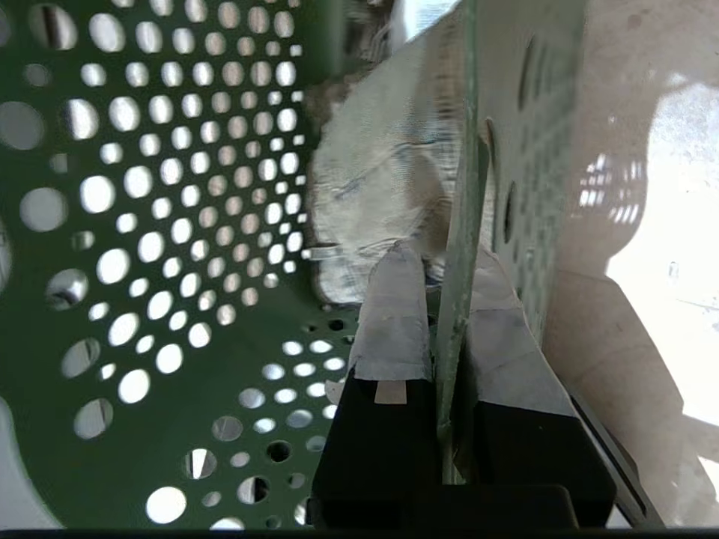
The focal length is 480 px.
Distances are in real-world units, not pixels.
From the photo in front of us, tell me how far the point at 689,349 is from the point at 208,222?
542 mm

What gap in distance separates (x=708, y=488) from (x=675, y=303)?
0.805 feet

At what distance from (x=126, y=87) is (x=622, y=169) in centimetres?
48.7

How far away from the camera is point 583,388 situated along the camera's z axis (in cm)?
60.3

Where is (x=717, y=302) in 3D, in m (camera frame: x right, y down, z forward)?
(0.395, 0.037, 0.508)

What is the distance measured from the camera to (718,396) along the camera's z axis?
53.1cm

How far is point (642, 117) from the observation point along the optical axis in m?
0.493

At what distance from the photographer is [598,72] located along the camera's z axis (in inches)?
19.72

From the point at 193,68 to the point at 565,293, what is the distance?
0.482 m

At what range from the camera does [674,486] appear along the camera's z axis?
583 millimetres

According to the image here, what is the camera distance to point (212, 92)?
28.1 cm

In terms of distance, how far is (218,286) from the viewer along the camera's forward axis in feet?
0.980

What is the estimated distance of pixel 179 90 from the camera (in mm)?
262

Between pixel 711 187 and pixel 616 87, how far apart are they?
0.144m

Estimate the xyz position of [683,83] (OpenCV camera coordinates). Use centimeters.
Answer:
(32.8, -18.9, 46.9)

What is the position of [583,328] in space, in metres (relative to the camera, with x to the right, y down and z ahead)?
(0.275, 0.073, 0.582)

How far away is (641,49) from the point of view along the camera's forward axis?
47.7 cm

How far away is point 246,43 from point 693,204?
0.471 metres
